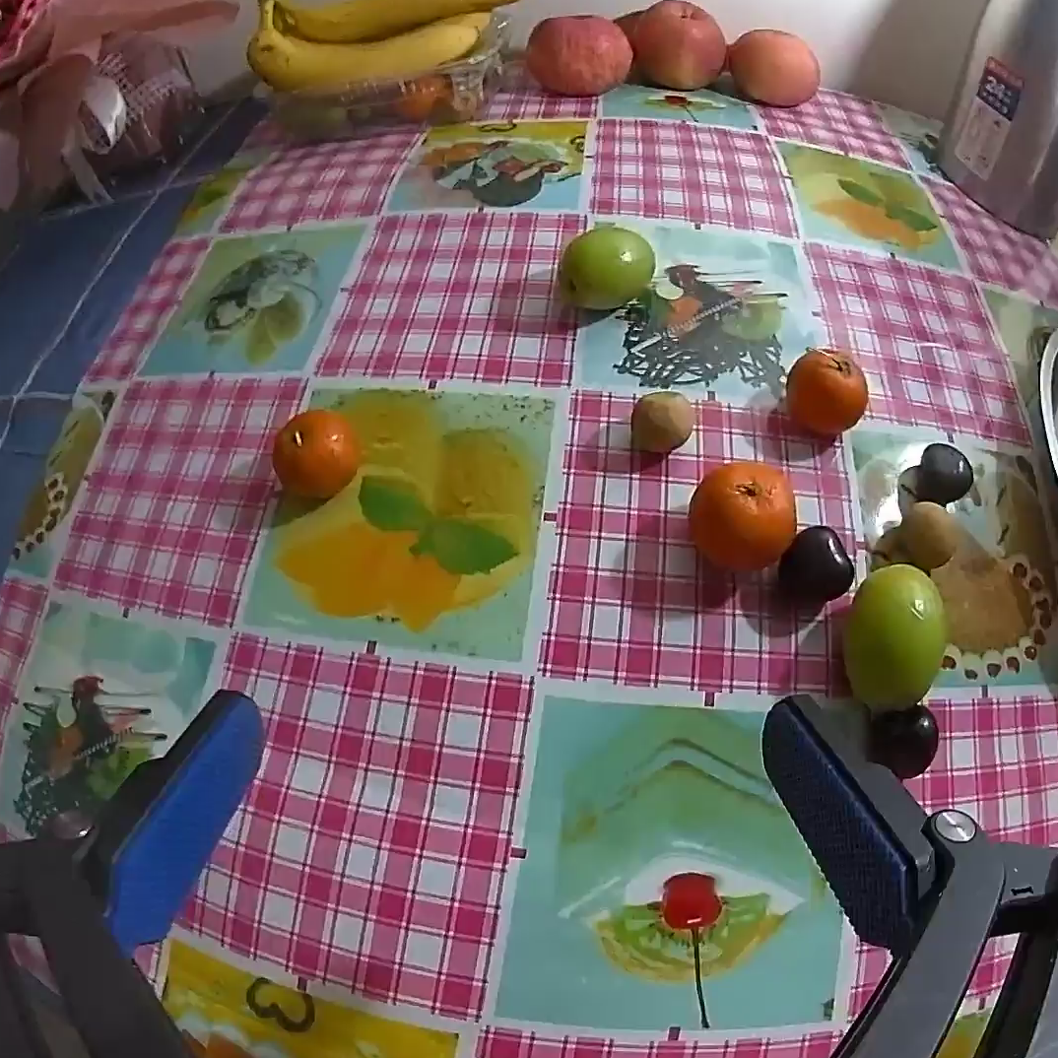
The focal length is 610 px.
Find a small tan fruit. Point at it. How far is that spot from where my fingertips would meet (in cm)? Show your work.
Where the fingertips would meet: pixel (507, 675), depth ≈ 13.1 cm
Small tan fruit: pixel (664, 417), depth ≈ 22.4 cm
Ahead = object depth − fingertip depth = 22.4 − 13.1 = 9.3 cm
Right of the fingertips ≈ 6.0 cm
Down from the fingertips ≈ -7.3 cm
Distance = √(ahead² + right² + down²) = √(9.3² + 6.0² + (-7.3)²) = 13.3 cm
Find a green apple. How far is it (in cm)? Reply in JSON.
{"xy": [893, 643], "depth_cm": 16.6}
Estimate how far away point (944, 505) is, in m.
0.212
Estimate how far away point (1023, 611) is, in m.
0.192
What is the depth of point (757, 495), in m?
0.194
